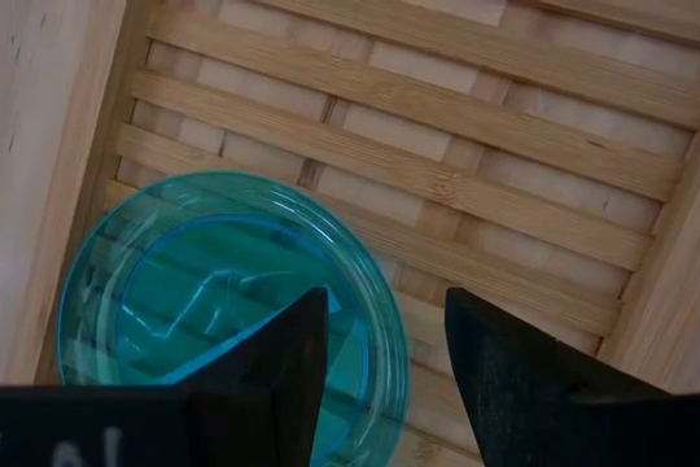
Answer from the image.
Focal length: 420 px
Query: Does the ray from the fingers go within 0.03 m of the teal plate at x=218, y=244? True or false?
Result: false
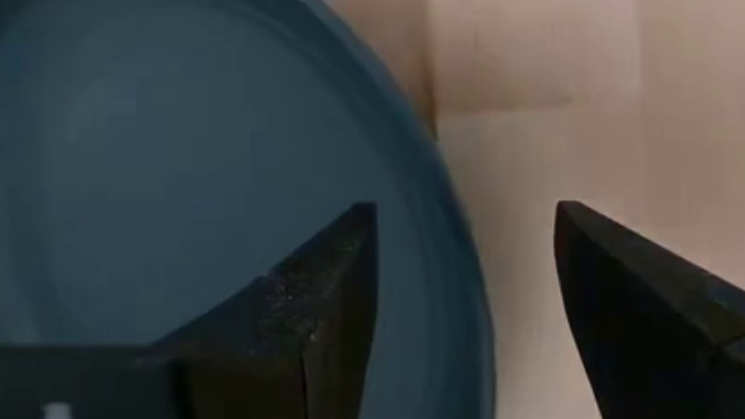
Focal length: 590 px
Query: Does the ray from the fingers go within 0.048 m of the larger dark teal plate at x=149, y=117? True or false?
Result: false
